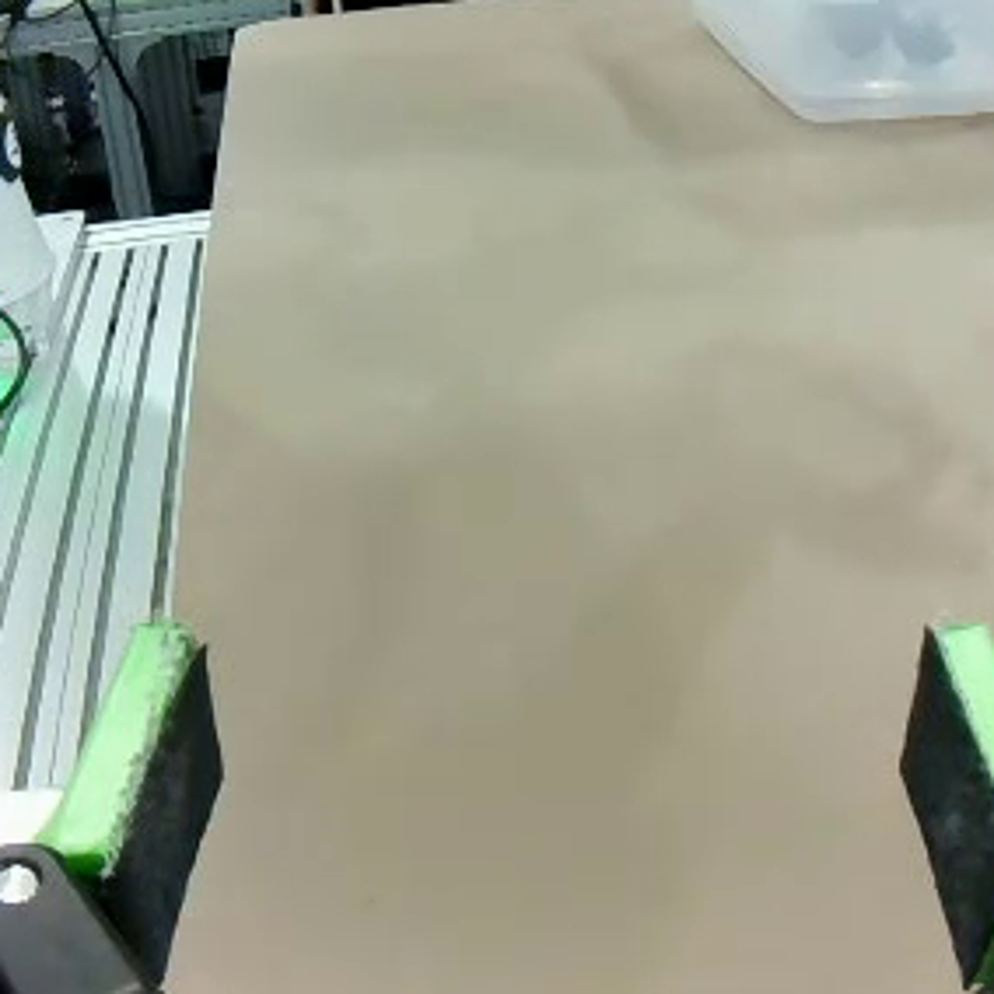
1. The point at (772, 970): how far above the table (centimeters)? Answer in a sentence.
Its height is 0.0 cm.
